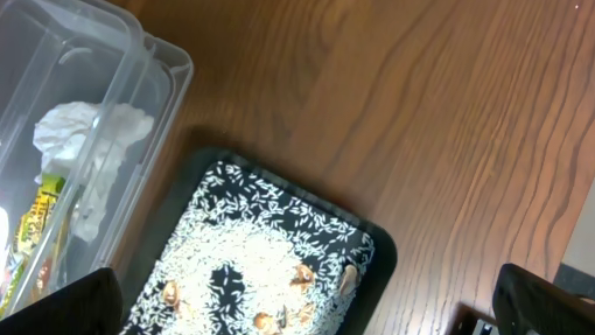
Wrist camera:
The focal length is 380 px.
Operator: What's the 3D distance the spot at pixel <77, 46> to the spot at pixel <467, 79> in centimeters? Tell me briefly.
Robot: Just about 36.0 cm.
Operator: Find the depth of the spot at pixel <266, 166>. [centimeters] Tell me briefly.
Robot: The spot at pixel <266, 166> sits about 34.2 cm away.
Operator: If you measured straight from the spot at pixel <450, 220> to the spot at pixel <425, 23> with a ruler, what would you get in centimeters? Tell me briefly.
Robot: It's about 18.3 cm.
Operator: which one is more distant the spot at pixel <145, 61> or the spot at pixel <467, 79>
Tell me briefly.
Robot: It's the spot at pixel <467, 79>.
